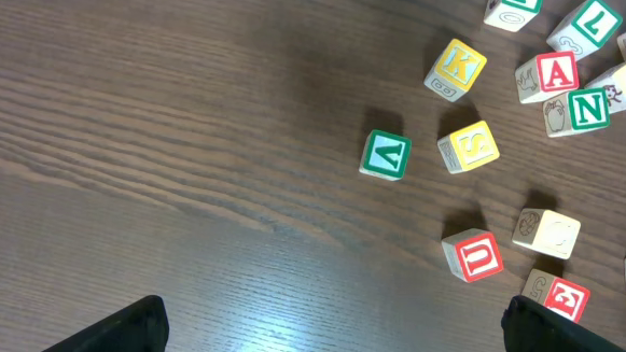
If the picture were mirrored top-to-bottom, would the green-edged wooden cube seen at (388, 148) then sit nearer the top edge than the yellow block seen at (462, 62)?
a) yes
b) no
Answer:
a
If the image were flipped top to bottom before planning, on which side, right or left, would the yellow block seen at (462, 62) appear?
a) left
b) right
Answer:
b
